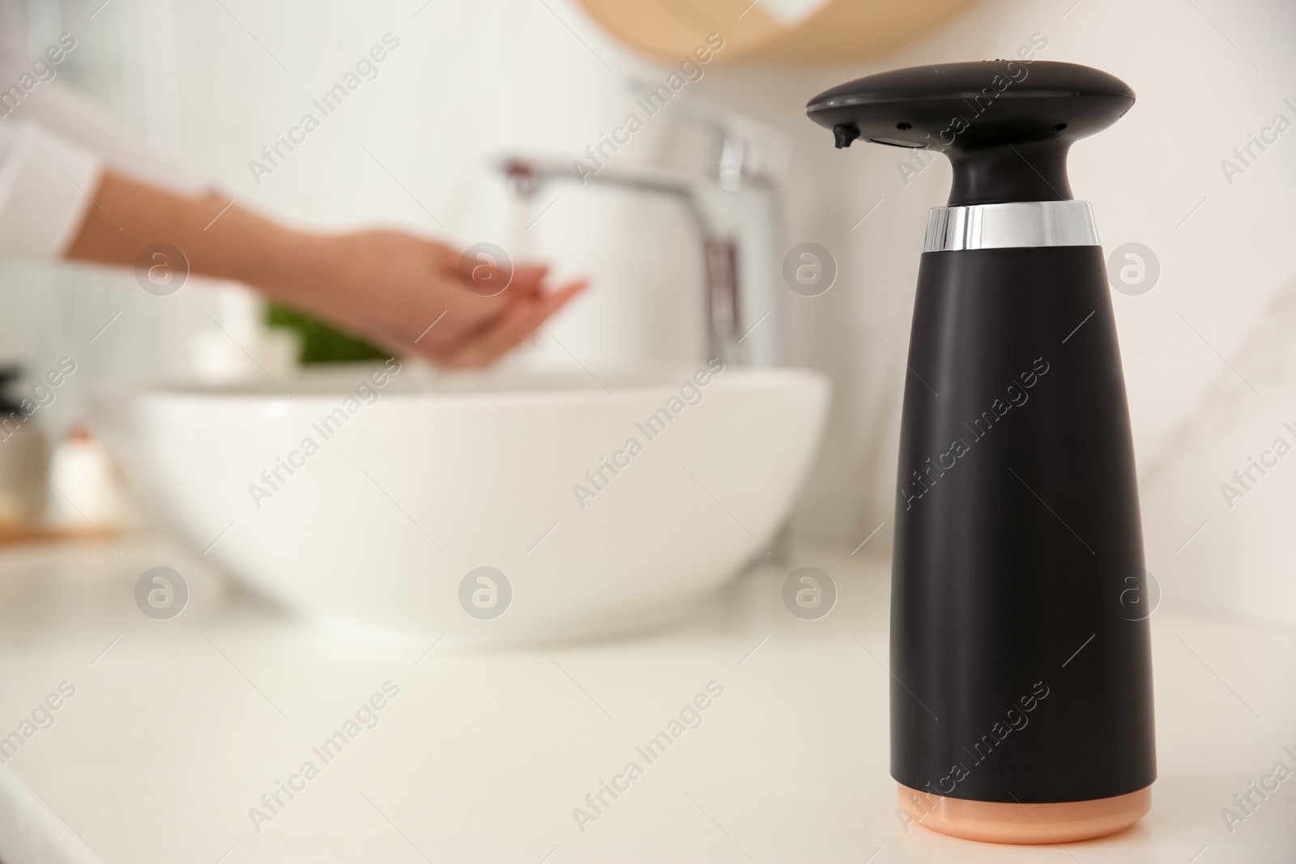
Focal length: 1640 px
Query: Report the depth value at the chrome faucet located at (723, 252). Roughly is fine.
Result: Approx. 0.88 meters.
